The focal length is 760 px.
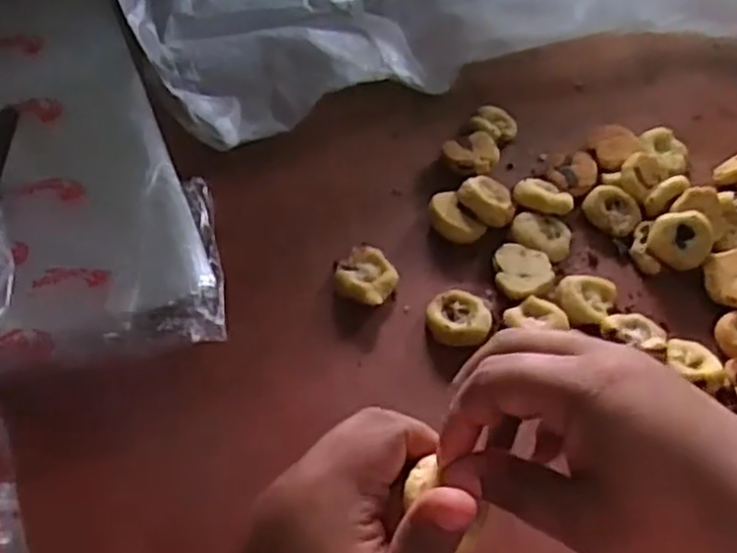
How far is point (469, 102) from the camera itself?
0.605m

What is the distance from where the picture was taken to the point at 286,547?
0.947ft

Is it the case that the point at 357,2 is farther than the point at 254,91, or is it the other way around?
the point at 357,2

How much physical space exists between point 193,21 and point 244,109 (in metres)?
0.068

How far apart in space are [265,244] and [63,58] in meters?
0.214

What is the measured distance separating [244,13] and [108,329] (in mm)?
250

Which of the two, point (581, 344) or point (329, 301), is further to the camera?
point (329, 301)

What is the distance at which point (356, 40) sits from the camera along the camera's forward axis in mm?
558

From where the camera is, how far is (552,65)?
0.630 m

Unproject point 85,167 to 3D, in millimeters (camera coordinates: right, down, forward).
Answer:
(-183, -71, 493)

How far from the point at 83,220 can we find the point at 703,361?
1.265 ft

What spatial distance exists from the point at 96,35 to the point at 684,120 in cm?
45.9

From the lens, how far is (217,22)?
0.528 meters

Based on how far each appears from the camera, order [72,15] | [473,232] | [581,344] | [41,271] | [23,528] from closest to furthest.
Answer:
[581,344] → [23,528] → [41,271] → [473,232] → [72,15]

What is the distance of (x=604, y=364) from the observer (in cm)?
27.0

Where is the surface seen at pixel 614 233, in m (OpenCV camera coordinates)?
(0.167, -0.029, 0.519)

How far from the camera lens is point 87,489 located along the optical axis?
0.388 meters

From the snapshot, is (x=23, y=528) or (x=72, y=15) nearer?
(x=23, y=528)

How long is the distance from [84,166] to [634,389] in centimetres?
37.7

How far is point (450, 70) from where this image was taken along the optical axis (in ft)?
1.928

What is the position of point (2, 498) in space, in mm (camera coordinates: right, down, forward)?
(-183, 111, 381)

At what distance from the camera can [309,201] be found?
51.6cm

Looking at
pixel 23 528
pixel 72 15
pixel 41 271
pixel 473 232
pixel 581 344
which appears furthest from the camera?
pixel 72 15
